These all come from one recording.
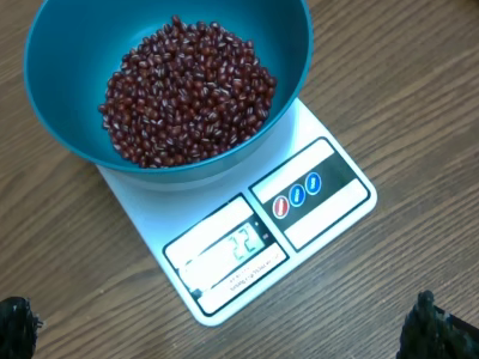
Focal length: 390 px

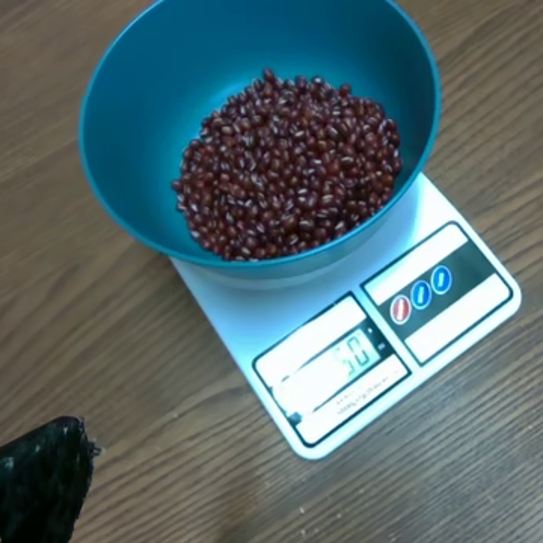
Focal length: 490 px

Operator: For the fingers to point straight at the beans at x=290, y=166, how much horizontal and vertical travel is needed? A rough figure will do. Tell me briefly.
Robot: Move the gripper 2 centimeters left and 1 centimeter up.
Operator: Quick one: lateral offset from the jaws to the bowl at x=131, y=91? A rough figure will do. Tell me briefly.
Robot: Maybe 10 centimeters left.
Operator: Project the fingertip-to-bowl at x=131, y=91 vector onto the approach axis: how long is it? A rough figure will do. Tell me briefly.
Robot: Still 20 centimeters.
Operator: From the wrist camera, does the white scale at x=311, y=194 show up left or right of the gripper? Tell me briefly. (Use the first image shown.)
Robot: Right.
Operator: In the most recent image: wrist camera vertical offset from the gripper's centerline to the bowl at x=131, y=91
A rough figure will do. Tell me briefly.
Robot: 5 centimeters up.
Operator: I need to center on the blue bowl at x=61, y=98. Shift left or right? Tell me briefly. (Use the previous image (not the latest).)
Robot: Pretty sure it's left.
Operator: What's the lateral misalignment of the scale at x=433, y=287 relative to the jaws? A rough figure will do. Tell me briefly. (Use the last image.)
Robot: Best guess: 6 centimeters right.
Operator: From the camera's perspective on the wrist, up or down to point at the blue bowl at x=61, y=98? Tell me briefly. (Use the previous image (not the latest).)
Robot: Go up.
